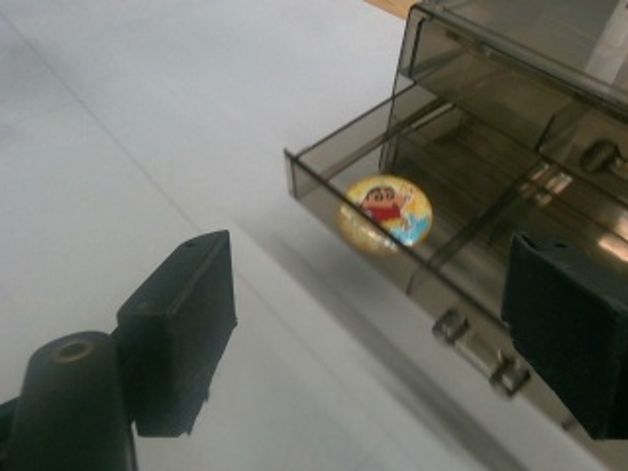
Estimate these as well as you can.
For this image, determine the depth of point x=222, y=154. No need to be exact. Reply in plain English. The distance from the camera to point x=222, y=154 comes out to 28 centimeters.
nearer the camera? point x=511, y=134 or point x=250, y=126
Reply in plain English. In this photo, of point x=511, y=134 and point x=250, y=126, the one closer to the camera is point x=511, y=134.
Are the camera and point x=356, y=212 separated by more than 40 centimeters? True or false? False
Give the depth of point x=209, y=95 relative to the camera. No need to be exact. Reply in plain English. Looking through the camera, point x=209, y=95 is about 32 centimeters away.
If I'm looking through this camera, how far away is point x=364, y=99? No need to be exact. Reply in plain English. From the viewpoint of this photo, point x=364, y=99 is 33 centimeters away.
How far would I have to move to get from point x=209, y=95 to point x=250, y=126 in a straight line? No need to be exact. Reply in plain English. The direct distance between point x=209, y=95 and point x=250, y=126 works out to 5 centimeters.
the depth at point x=97, y=448? No need to be exact. Reply in plain English. The picture puts point x=97, y=448 at a depth of 5 centimeters.
